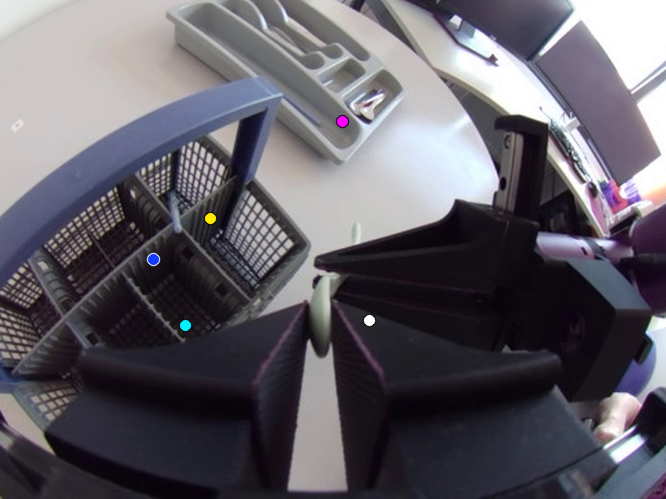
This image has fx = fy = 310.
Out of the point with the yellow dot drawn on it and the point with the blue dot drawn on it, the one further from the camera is the point with the yellow dot drawn on it.
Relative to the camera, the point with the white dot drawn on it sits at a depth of 8.2 cm.
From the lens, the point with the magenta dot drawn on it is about 43.3 cm away.
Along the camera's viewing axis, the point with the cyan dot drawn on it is 26.3 cm out.
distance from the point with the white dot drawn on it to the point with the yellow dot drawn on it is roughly 18.8 cm
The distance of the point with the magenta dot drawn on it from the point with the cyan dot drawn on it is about 34.4 cm.
